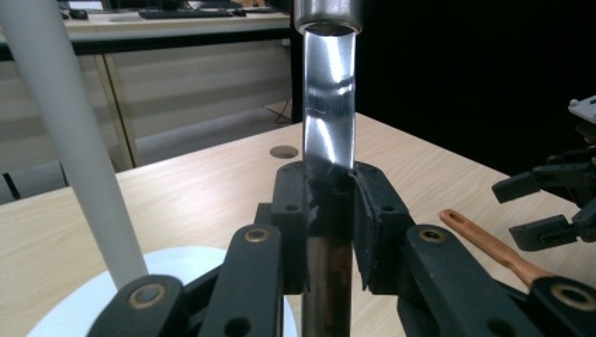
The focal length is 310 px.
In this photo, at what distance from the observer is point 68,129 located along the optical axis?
120mm

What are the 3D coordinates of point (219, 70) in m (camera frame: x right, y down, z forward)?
(-0.390, -0.488, 1.524)

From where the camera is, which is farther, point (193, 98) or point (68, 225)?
point (193, 98)

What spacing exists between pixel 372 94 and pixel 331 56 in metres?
1.43

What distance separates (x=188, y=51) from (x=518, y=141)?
4.484 feet

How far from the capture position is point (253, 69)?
164.5cm

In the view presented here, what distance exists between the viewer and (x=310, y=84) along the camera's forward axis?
0.10 m

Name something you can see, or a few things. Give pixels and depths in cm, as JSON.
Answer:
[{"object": "steel-handled black ladle", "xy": [327, 134], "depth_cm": 10.0}]

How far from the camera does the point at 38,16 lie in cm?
10.3

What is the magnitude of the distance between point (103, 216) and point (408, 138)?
20.86 inches

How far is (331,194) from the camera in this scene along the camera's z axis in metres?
0.10

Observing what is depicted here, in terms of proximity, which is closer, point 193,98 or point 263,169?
point 263,169

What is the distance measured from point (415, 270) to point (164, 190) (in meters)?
0.40

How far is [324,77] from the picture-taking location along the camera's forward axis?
0.322 ft

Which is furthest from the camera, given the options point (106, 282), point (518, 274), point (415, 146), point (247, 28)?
point (247, 28)

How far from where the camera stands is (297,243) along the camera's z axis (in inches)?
3.12

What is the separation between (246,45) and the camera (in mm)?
1560

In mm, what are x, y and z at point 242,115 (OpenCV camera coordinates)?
(-381, -359, 2099)
